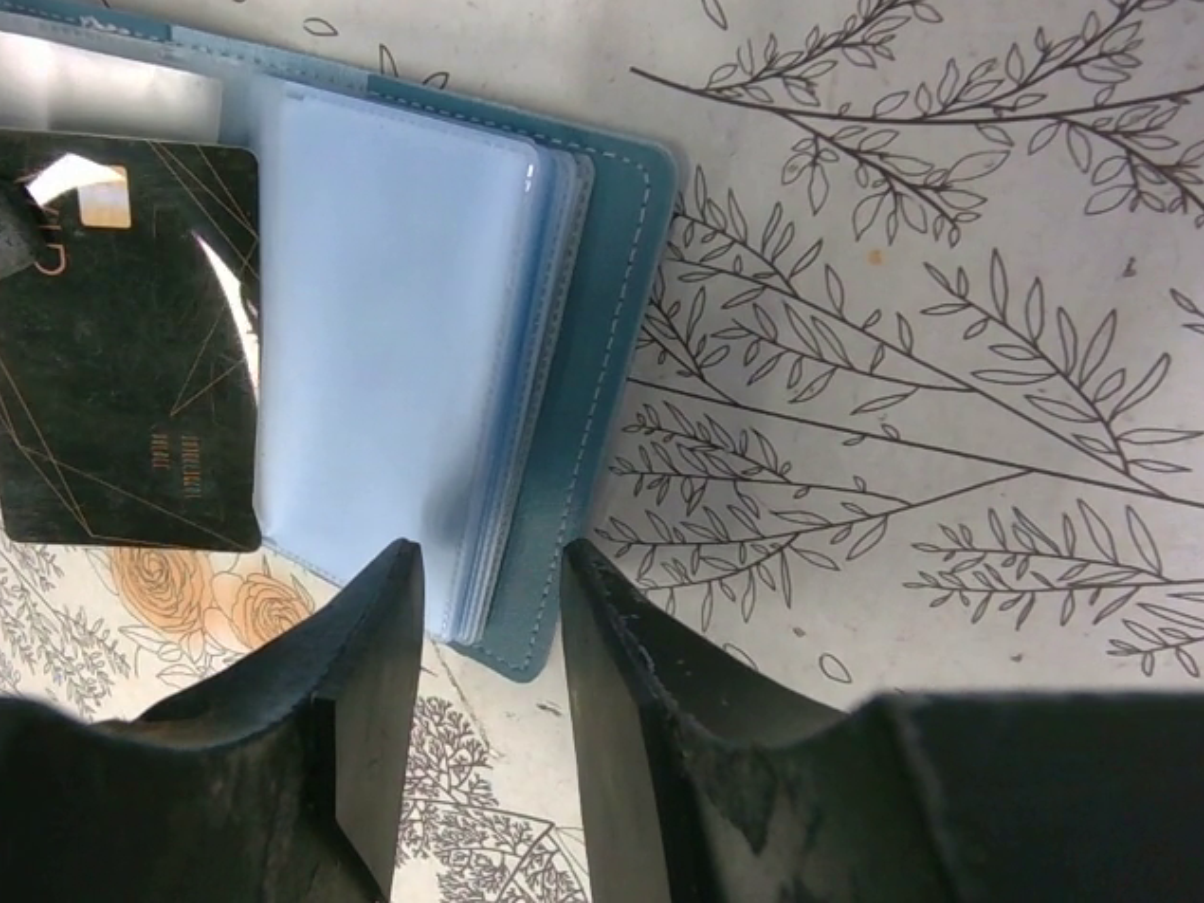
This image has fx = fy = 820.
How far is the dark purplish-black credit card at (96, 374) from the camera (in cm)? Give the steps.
True size ≈ 8.3 cm
Opposite edges: (95, 138), (98, 544)
Size in pixels = sqrt((98 - 95)^2 + (544 - 138)^2) = 406 px
Depth = focal length * true size / size in pixels = 820 * 8.3 / 406 = 16.8 cm
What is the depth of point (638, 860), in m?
0.07
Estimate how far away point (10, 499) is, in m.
0.17
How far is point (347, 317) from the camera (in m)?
0.15
